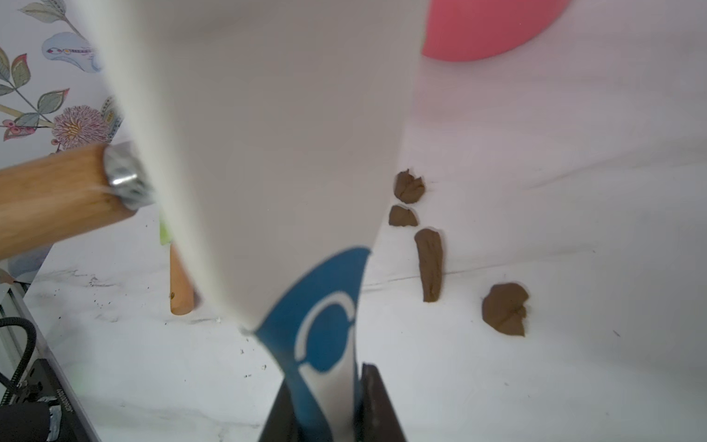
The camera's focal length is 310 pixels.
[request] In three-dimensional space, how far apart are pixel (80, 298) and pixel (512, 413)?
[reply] approx. 541 millimeters
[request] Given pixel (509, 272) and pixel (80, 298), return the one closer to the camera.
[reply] pixel (509, 272)
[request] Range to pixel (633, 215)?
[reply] approx. 221 millimeters
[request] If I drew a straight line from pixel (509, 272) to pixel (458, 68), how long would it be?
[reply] approx. 183 millimeters
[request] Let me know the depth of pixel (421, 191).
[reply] approx. 278 millimeters
